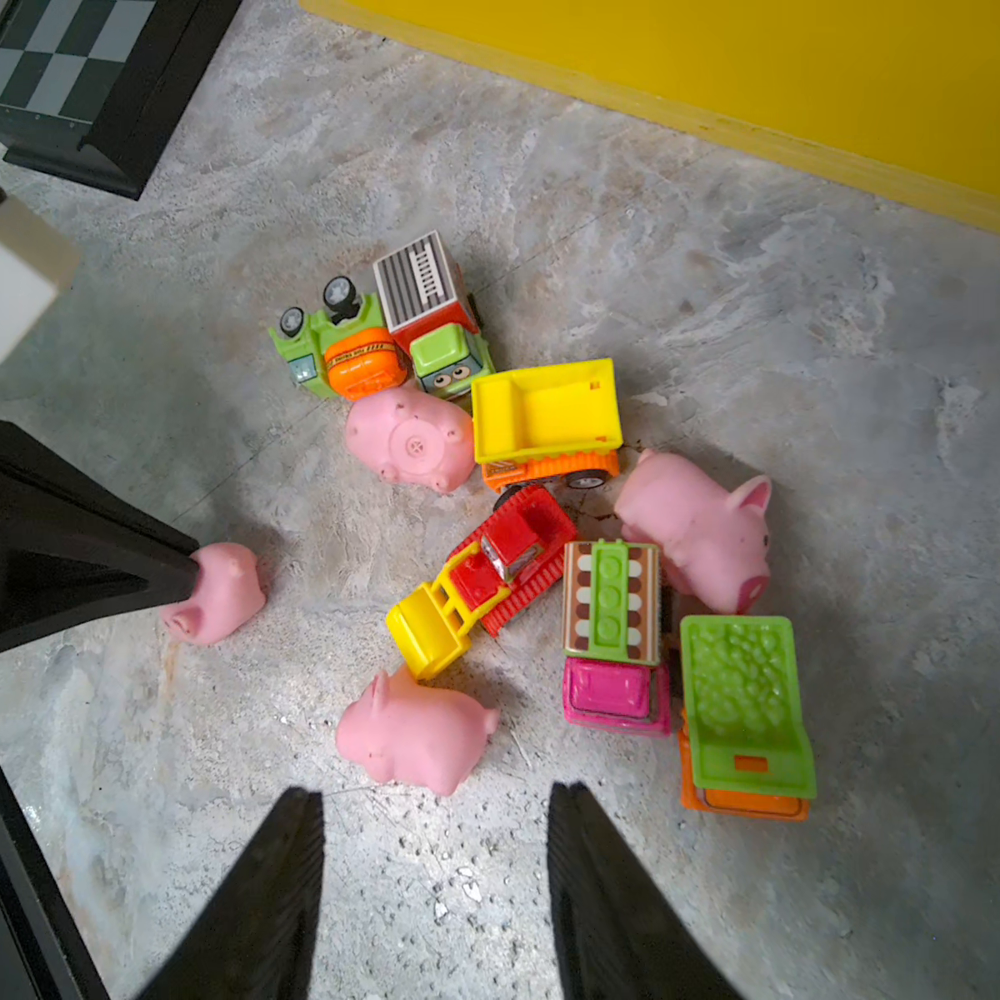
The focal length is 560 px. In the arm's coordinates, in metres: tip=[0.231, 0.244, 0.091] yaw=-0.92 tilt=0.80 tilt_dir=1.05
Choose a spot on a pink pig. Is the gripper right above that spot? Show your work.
Pink pig: at (412, 731)
Where the gripper would land: (530, 741)
Offset right in the picture ≈ -0.028 m
Offset up in the picture ≈ 0.004 m
Picture right, in the arm's axes = (cos(yaw), sin(yaw)) = (cos(-0.92), sin(-0.92)) = (0.606, -0.796)
Picture up, in the arm's axes = (-sin(yaw), cos(yaw)) = (0.796, 0.606)
Move = offset right × picture right + offset up × picture up = -0.028 × (0.606, -0.796) + 0.004 × (0.796, 0.606) = (-0.014, 0.025) m
New position = tip + move = (0.231, 0.244) + (-0.014, 0.025) = (0.217, 0.269) m
Length of the move = √((-0.014)² + 0.025²) = 0.029 m
Lined up (within 0.02 m)? 0.029 ≥ 0.02, so no
